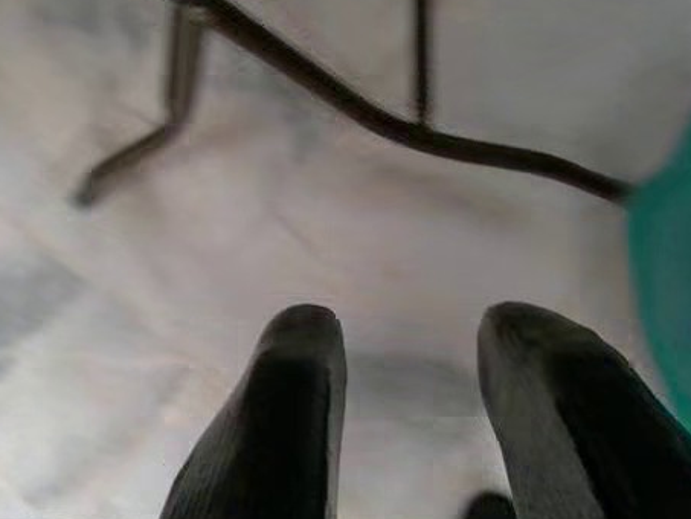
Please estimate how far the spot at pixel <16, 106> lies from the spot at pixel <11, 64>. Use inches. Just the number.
2.6
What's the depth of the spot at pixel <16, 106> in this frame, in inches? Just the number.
33.6
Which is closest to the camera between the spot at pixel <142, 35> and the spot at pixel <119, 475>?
spot at pixel <119, 475>
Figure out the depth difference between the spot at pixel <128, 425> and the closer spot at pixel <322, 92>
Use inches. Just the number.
8.9
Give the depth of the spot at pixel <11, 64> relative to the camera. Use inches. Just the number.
34.2
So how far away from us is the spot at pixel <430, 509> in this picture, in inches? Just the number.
24.1
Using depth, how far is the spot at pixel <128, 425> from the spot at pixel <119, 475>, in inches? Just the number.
2.2
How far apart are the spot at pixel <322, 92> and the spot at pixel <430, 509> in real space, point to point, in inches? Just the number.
16.5
